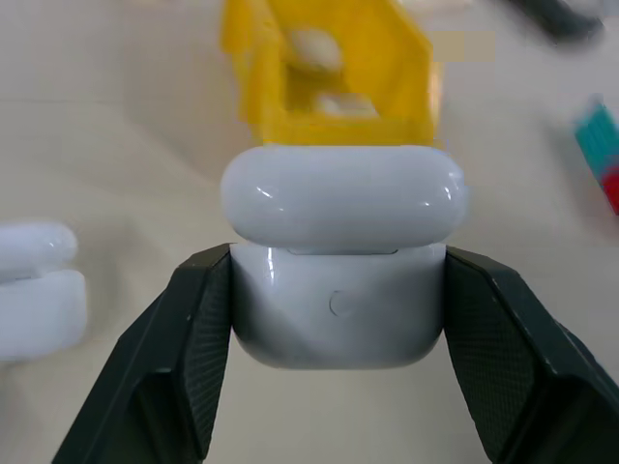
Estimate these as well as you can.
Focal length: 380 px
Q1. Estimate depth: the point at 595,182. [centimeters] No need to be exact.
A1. Roughly 33cm.

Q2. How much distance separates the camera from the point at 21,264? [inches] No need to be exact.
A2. About 7in.

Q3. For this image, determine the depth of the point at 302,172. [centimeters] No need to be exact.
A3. The depth is 8cm.

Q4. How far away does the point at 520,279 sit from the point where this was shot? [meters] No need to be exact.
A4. Maybe 0.07m.

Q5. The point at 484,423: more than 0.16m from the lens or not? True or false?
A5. False

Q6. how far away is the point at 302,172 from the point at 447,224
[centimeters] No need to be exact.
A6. That's roughly 3cm.

